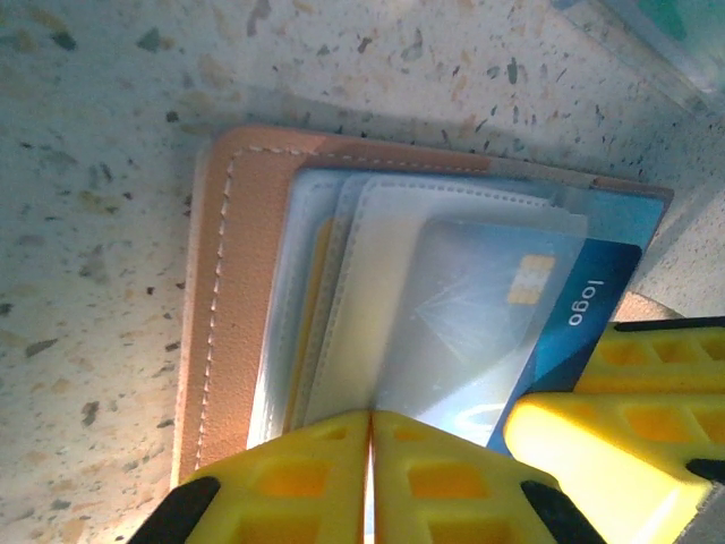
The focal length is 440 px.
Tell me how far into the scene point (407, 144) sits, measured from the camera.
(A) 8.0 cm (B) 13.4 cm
A
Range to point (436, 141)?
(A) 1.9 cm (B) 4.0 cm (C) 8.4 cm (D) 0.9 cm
C
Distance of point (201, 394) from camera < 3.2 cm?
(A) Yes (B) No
B
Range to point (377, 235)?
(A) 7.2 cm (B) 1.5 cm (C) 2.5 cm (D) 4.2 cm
A
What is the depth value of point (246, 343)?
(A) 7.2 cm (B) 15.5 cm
A
